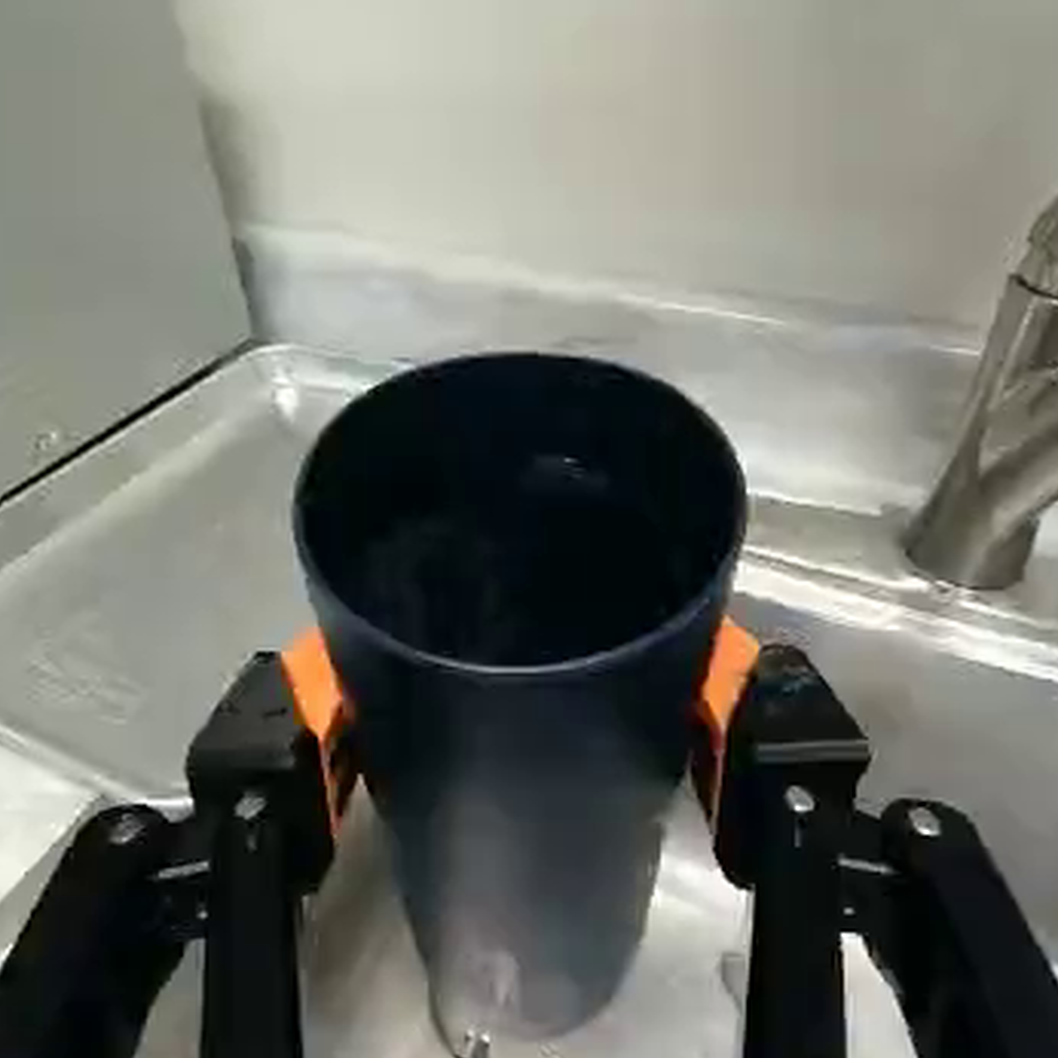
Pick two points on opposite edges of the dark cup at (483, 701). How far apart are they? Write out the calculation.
Real span ≈ 6.3 cm
Endpoints: (357, 740), (716, 630)
Apparent span = √((716 - 357)² + (740 - 630)²) = 375 px
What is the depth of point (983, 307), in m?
0.41
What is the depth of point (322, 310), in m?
0.55
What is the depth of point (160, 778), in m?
0.29
